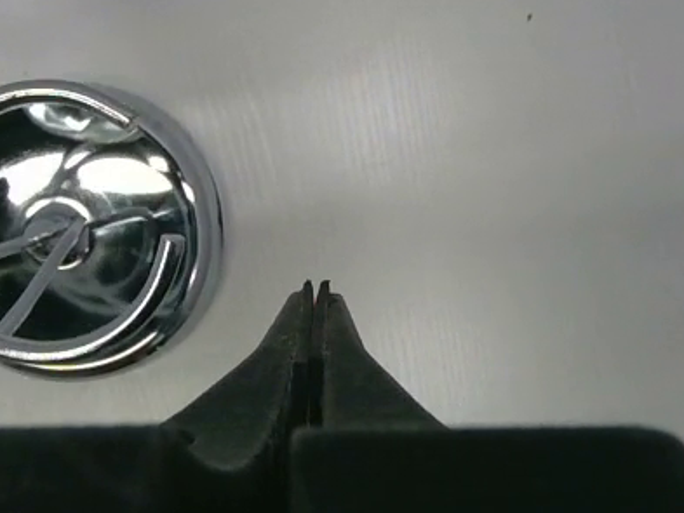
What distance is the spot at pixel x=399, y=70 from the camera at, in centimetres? I'd estimate 33.6 centimetres.
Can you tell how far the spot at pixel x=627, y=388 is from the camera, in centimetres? The spot at pixel x=627, y=388 sits about 35.8 centimetres away.
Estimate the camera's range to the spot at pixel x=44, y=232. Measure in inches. Roughly 12.8 inches.
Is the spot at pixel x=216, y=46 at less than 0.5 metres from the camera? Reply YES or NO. YES
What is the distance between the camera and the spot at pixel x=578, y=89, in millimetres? The camera is 339 millimetres from the spot at pixel x=578, y=89.
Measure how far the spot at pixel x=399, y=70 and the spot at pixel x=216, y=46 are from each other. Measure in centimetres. About 9.1 centimetres.
